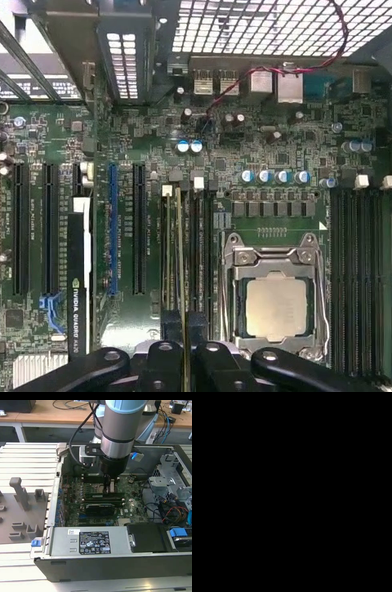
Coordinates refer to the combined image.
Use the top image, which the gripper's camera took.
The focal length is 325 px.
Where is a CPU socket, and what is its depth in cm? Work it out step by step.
Location: (277, 306)
Opposite edges: (221, 296), (324, 297)
Size in the image = sqrt((324 - 221)**2 + (297 - 296)**2) = 103 px
Physical size ~ 7.5 cm
Distance = focal length * physical size / size in the image = 325 * 7.5 / 103 = 23.7 cm
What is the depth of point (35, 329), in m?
0.224
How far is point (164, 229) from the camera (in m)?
0.225
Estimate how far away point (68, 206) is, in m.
0.226
